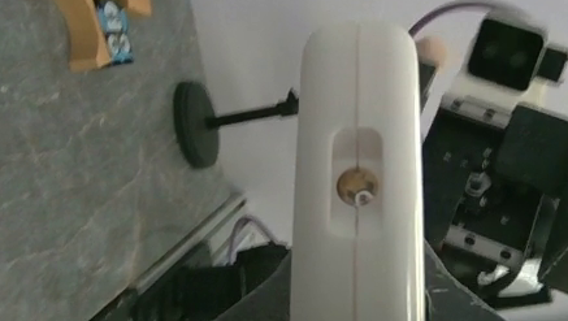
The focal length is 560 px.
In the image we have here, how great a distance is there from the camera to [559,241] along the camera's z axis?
238mm

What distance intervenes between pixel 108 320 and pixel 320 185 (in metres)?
0.466

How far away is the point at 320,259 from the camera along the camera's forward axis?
0.255 ft

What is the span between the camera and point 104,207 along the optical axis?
52.2 centimetres

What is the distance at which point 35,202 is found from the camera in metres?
0.434

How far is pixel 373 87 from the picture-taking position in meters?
0.085

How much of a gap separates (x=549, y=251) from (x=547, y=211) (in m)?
0.053

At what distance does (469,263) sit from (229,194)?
0.615 m

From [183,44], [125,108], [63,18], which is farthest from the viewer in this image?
[183,44]

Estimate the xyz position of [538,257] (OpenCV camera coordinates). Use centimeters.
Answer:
(13.8, 5.3, 28.6)

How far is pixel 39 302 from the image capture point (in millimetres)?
423

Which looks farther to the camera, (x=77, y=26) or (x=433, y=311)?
(x=77, y=26)

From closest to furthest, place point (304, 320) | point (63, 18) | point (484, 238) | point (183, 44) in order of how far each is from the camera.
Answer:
point (304, 320) → point (484, 238) → point (63, 18) → point (183, 44)

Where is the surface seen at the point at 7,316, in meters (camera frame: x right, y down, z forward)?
(-0.176, 0.101, 0.392)

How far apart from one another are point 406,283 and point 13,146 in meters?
0.401

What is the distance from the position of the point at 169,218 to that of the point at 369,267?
59.2 cm

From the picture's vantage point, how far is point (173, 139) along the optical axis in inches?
27.21

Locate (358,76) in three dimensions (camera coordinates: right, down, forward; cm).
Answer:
(1.2, -1.3, 8.6)

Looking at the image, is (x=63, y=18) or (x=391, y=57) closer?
(x=391, y=57)

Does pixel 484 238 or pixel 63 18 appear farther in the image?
pixel 63 18

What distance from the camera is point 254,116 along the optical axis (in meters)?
0.735

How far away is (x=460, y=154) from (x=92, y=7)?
0.343m

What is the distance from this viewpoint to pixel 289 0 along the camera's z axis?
850 millimetres
